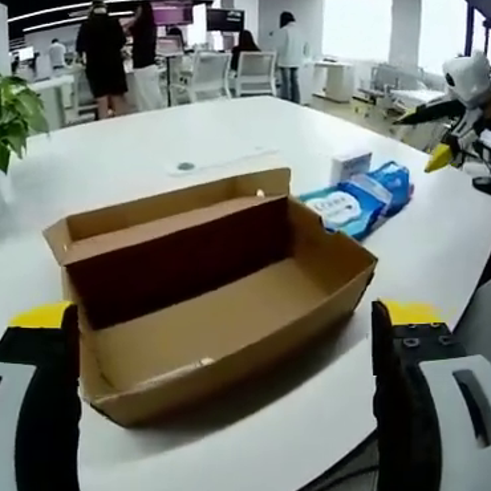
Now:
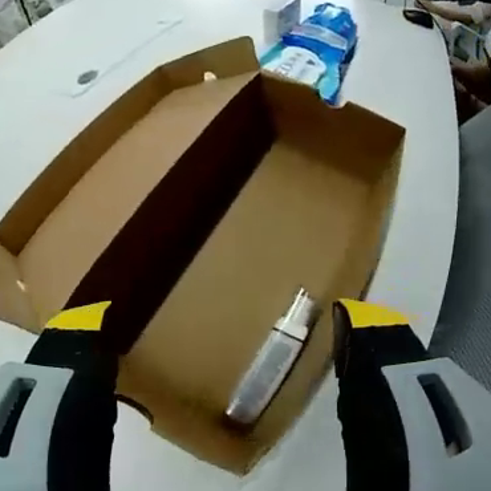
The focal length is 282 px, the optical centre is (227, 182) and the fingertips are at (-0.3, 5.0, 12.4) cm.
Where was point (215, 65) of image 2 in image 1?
[264, 185]
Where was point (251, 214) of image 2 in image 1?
[240, 294]
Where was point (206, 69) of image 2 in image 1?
[259, 187]
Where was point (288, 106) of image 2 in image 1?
[301, 228]
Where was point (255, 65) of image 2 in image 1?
[286, 190]
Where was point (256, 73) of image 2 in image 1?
[284, 196]
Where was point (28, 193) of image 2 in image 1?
[105, 210]
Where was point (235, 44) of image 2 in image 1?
[279, 172]
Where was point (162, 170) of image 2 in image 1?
[184, 226]
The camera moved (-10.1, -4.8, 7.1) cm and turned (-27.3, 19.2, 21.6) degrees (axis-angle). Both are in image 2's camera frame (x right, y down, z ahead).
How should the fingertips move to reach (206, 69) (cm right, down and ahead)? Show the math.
Same point in image 1: (259, 187)
Lens distortion: small
With the camera's turn undone = (259, 187) rotated by (27.3, -19.2, -21.6) degrees = (133, 49)
Parallax in x = 133 − 206 = -73 px
Pixels from centre = 133 − 227 = -94 px
Depth = (focal length × move right − pixels from centre × move ahead) ÷ parallax = (282 × (-10.1) − (-94) × 7.1) ÷ (-73) = (-2848.2 − (-667.4)) ÷ (-73) = -2180.8 ÷ (-73) = 29.9 cm
Right of the camera ≈ -2.4 cm
Down from the camera ≈ -12.8 cm
From the fingertips = (right, down, depth) − fingertips = (-2.4, -12.8, 29.9) − (-0.3, 5.0, 12.4) = (-2.1, -17.8, 17.5) cm
Between the fingers? no
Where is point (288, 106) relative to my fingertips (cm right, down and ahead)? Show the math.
Same point in image 1: (301, 228)
Lens distortion: small
With the camera's turn undone = (301, 228) rotated by (27.3, -19.2, -21.6) degrees = (192, 79)
Parallax in x = 192 − 288 = -96 px
Pixels from centre = 192 − 227 = -35 px
Depth = (focal length × move right − pixels from centre × move ahead) ÷ parallax = (282 × (-10.1) − (-35) × 7.1) ÷ (-96) = (-2848.2 − (-248.5)) ÷ (-96) = -2599.7 ÷ (-96) = 27.1 cm
Right of the camera ≈ 6.1 cm
Down from the camera ≈ -7.6 cm
From the fingertips = (right, down, depth) − fingertips = (6.1, -7.6, 27.1) − (-0.3, 5.0, 12.4) = (6.4, -12.6, 14.7) cm
Between the fingers? no
